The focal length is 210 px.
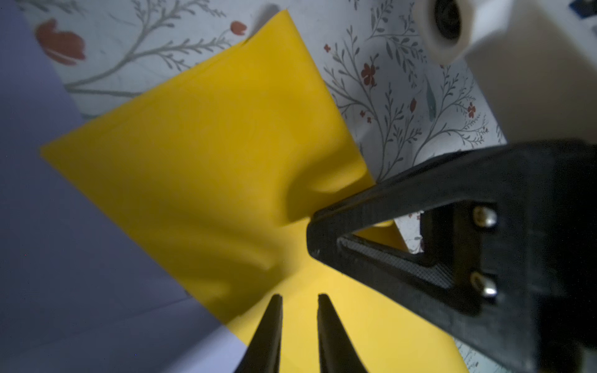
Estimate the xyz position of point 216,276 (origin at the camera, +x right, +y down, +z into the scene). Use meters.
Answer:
(-0.036, 0.038, 0.092)

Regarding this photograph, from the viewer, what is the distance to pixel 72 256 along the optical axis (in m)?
0.07

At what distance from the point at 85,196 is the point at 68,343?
1.84 inches

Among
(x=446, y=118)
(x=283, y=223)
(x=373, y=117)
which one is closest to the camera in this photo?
(x=283, y=223)

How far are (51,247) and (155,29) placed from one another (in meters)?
0.08

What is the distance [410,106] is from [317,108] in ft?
0.28

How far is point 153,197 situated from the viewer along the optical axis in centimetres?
7.9

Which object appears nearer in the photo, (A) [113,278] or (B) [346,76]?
(A) [113,278]

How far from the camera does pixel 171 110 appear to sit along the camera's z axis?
0.261ft

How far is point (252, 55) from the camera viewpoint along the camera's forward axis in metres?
0.09

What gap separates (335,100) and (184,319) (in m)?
0.12

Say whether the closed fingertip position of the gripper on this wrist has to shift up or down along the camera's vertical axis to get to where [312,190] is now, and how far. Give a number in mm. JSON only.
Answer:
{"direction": "up", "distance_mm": 48}

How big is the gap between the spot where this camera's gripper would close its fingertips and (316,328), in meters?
0.04

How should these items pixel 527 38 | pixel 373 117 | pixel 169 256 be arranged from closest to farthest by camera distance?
pixel 527 38 < pixel 169 256 < pixel 373 117

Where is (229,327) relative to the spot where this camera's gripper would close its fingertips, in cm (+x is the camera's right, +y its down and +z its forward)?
(-3.1, 1.1, 0.2)

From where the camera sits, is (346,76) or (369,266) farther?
(346,76)

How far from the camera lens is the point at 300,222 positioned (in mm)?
111

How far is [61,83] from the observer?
0.07 meters

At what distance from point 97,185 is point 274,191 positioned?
65 millimetres

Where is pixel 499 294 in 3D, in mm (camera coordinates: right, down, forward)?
(57, 29, 59)

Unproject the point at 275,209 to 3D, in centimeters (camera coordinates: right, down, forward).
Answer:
(-1.1, 1.1, 10.3)

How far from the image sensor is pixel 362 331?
0.14 m

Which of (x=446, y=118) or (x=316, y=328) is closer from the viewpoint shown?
(x=316, y=328)

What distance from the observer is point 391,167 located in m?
0.14

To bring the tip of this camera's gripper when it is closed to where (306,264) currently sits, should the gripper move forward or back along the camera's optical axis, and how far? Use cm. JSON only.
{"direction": "forward", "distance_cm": 2.0}

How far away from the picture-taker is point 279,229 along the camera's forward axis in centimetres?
10.6
